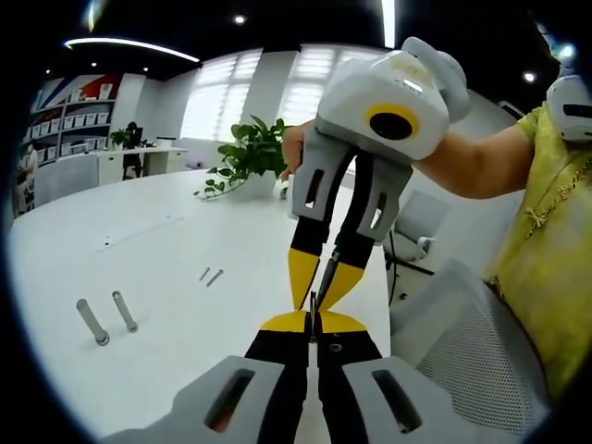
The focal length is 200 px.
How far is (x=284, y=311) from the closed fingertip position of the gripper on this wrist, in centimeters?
19.3

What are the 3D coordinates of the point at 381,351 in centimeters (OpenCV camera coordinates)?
(10.8, 19.1, 23.9)

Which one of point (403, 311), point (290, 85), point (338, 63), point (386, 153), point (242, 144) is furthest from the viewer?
point (290, 85)

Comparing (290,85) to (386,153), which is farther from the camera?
(290,85)

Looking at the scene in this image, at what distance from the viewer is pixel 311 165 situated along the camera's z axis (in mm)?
126

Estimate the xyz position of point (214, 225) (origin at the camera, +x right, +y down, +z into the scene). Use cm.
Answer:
(-26.4, -0.1, 49.2)

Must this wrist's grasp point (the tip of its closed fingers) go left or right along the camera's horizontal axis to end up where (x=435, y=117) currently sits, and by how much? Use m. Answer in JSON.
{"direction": "right", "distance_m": 0.053}

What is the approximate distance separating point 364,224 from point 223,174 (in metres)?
0.712

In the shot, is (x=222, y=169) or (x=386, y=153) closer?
(x=386, y=153)

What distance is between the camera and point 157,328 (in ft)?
0.565

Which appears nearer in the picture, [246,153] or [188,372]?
[188,372]

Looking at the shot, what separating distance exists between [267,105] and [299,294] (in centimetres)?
290.8

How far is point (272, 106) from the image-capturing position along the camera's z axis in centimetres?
235.3

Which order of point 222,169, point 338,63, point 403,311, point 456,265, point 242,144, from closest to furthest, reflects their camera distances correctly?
point 456,265 → point 403,311 → point 222,169 → point 242,144 → point 338,63

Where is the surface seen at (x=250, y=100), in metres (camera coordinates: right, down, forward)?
(-0.916, -1.908, 2.438)

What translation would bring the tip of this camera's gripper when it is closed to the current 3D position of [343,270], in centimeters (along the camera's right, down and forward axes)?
(1.9, -2.8, 1.2)

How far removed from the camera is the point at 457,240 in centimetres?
194.6

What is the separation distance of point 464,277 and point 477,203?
7.840 ft

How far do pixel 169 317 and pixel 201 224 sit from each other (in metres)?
0.323

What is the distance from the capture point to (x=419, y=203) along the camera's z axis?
66.12 inches

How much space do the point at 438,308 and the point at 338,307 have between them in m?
0.177

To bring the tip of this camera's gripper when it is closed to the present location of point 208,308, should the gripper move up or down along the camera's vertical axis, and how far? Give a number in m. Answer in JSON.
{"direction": "down", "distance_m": 0.065}

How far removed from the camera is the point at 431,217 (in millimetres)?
1561

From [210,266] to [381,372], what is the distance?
35.7 cm

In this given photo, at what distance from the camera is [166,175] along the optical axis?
2.840 feet

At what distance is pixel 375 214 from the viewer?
0.425ft

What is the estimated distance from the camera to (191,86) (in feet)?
9.036
